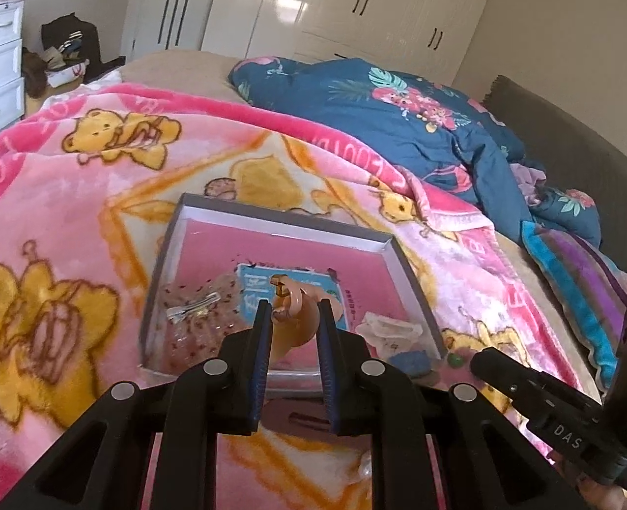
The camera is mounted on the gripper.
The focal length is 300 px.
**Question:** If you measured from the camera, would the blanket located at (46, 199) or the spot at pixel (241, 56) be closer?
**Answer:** blanket located at (46, 199)

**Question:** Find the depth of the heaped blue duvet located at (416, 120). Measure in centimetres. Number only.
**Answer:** 62.1

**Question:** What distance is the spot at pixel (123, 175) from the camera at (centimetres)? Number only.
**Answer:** 36.1

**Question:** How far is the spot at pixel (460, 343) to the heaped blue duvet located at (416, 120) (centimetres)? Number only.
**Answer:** 49.6

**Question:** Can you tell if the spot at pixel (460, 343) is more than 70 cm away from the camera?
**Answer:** no

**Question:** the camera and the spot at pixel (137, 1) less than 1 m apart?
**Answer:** no

